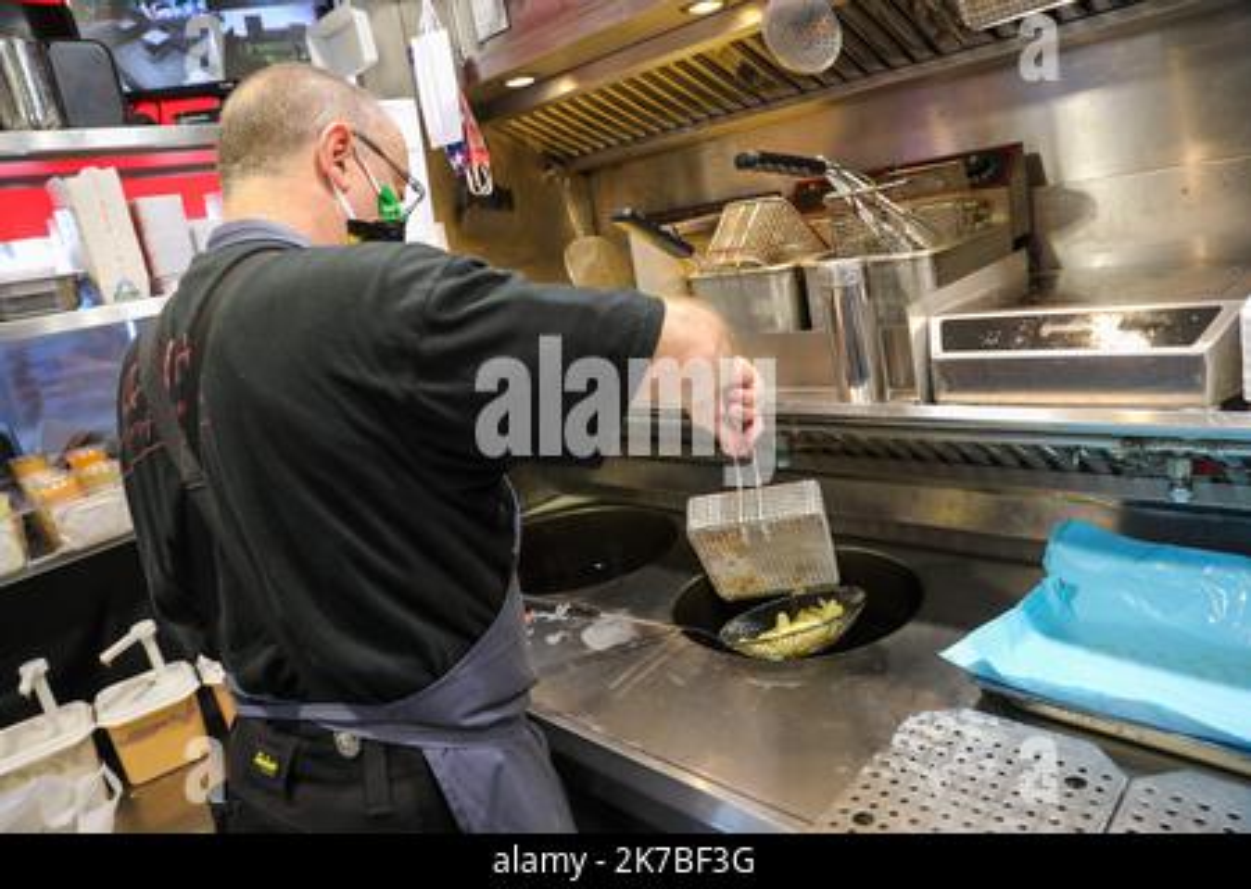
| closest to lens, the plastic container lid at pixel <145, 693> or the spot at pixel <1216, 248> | spot at pixel <1216, 248> |
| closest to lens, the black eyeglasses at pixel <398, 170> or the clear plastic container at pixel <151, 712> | black eyeglasses |
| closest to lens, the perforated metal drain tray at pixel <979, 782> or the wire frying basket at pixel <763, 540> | perforated metal drain tray |
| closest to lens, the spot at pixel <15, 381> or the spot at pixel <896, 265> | spot at pixel <896, 265> |
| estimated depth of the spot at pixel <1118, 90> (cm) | 142 |
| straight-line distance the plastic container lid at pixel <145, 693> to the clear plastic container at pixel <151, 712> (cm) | 5 |
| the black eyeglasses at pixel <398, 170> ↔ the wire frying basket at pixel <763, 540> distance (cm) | 63 |
